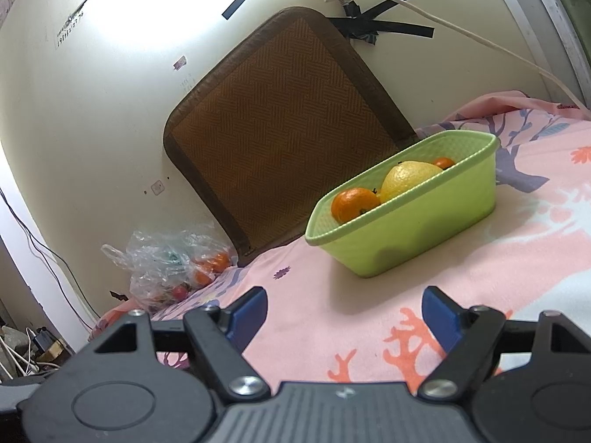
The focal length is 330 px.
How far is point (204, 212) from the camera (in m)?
0.599
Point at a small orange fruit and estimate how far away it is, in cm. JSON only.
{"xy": [354, 201], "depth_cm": 26.1}
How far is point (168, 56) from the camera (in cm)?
49.7
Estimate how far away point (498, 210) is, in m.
0.231
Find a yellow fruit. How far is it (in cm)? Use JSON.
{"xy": [405, 175], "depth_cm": 24.3}
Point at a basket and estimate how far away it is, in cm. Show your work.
Position in the image: (422, 217)
Endpoints: (323, 249), (495, 158)
Apparent span = √((495 − 323)² + (249 − 158)²) = 195 px
Actual span ≈ 14.1 cm
Distance = focal length × actual span ÷ apparent span = 330 × 14.1 ÷ 195 = 23.9 cm
